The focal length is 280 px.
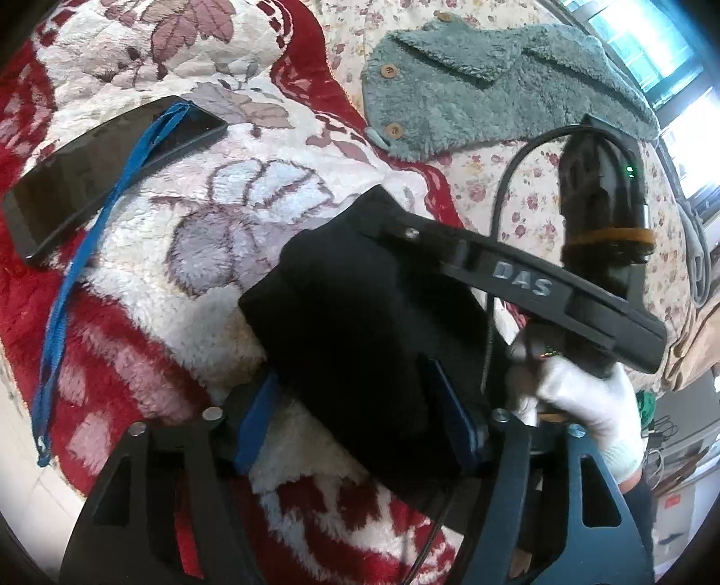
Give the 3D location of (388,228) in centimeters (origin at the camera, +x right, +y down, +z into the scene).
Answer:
(1.5, -3.0, 12.4)

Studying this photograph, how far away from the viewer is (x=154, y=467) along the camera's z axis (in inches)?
2.00

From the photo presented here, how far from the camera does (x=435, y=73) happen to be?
334mm

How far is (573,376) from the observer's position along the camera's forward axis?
8.6cm

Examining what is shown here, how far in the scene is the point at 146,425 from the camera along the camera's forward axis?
61mm

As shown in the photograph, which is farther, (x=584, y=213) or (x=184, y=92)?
(x=184, y=92)

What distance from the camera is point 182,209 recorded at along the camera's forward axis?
11.9 cm

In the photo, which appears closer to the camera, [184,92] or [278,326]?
[278,326]

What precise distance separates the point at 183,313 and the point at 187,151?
0.113 meters

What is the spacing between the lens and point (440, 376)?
0.326ft

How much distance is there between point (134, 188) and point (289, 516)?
179 millimetres

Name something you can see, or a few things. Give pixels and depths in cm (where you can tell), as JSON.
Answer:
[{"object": "teal fleece garment", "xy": [486, 86], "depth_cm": 33.1}, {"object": "blue strap", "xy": [77, 266]}, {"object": "red-and-white floral blanket", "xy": [216, 216], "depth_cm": 12.8}, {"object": "dark phone", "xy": [104, 167]}]

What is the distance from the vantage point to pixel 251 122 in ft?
0.612

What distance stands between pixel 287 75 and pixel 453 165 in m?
0.296

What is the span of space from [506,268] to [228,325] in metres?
0.108

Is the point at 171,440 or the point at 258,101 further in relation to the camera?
the point at 258,101

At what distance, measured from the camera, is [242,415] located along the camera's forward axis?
72mm

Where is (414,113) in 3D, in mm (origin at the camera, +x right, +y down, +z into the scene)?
(90, -280, 356)
